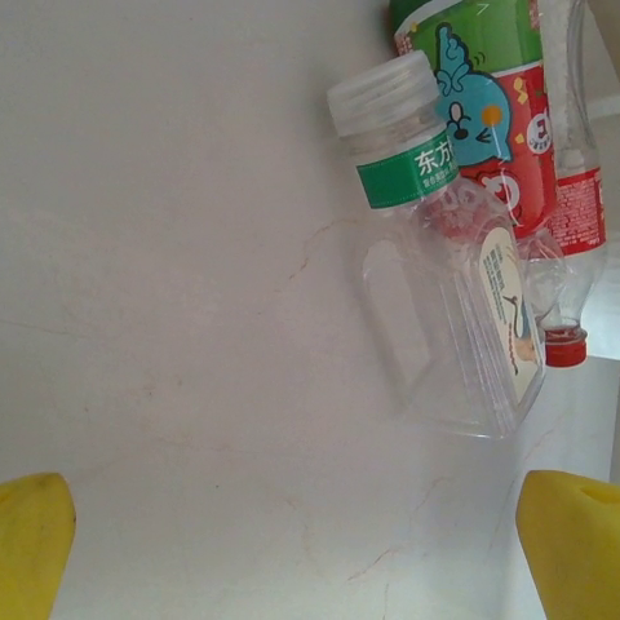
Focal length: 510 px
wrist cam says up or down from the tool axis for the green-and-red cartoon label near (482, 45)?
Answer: Up, in its own frame.
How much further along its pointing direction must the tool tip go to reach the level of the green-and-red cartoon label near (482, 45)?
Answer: Around 16.7 centimetres to go.
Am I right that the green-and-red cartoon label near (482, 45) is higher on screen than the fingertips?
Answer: Yes.
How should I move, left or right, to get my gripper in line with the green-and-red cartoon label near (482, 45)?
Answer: Confirmed: right.
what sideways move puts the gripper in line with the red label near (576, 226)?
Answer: About 16.4 centimetres to the right.
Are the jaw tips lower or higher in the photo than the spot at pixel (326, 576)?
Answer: The jaw tips are higher in the photo.
